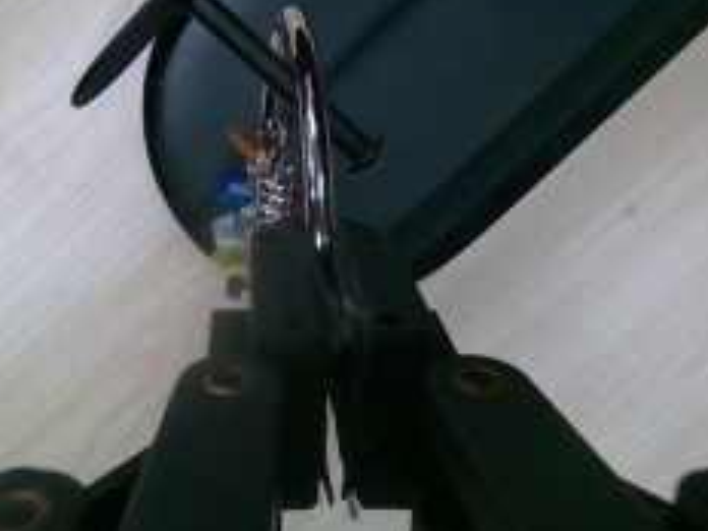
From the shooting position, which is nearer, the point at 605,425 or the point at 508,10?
the point at 508,10

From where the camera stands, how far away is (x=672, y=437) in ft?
1.140

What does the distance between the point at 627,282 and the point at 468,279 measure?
0.075m

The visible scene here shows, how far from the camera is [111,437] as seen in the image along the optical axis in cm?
29.5

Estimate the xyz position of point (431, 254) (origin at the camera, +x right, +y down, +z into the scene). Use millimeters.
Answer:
(33, -5, 303)

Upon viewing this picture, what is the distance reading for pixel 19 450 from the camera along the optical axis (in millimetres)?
288

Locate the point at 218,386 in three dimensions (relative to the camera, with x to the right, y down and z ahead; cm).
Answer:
(-1.5, 1.3, 7.1)

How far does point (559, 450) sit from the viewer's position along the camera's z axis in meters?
0.065

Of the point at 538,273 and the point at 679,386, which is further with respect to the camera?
the point at 679,386

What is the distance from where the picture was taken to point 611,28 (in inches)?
11.87

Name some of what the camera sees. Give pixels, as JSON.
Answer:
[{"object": "key ring", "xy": [309, 117]}]

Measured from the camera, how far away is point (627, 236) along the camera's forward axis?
32.3cm

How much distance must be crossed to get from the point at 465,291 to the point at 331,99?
0.106 meters

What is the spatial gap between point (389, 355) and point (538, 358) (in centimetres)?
26.0

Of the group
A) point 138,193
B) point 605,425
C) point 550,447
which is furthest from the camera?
point 605,425

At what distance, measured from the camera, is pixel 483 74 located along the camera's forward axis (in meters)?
0.295

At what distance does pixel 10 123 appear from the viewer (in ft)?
0.854

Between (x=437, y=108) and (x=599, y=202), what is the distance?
87mm
